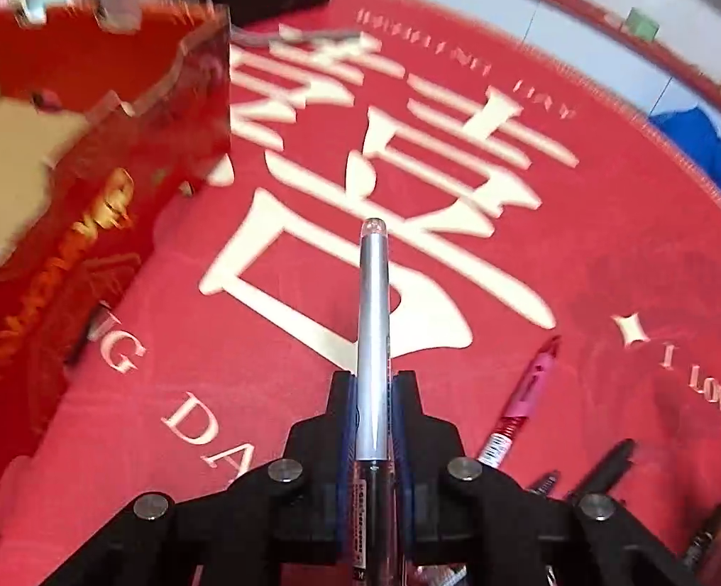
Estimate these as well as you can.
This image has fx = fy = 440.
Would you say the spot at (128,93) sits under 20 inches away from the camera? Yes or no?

yes

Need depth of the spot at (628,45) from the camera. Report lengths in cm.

112.7

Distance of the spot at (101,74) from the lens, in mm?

216

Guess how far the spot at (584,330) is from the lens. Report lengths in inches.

8.4

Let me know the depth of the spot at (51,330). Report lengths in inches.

5.3

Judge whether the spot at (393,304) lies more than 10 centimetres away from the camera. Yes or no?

yes

